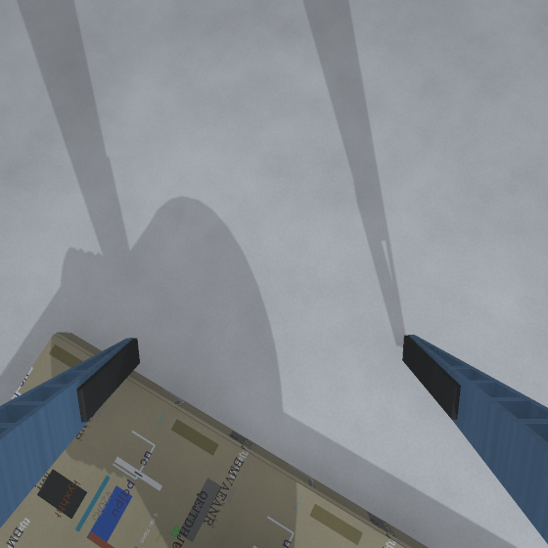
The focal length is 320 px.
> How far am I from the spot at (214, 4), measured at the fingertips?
Roughly 18.9 cm.
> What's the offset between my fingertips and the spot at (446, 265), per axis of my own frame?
Right 7.8 cm, up 3.2 cm, forward 1.8 cm.
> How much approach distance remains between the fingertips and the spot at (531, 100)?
Roughly 5.0 cm.
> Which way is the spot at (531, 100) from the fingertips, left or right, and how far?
Right 12.9 cm.
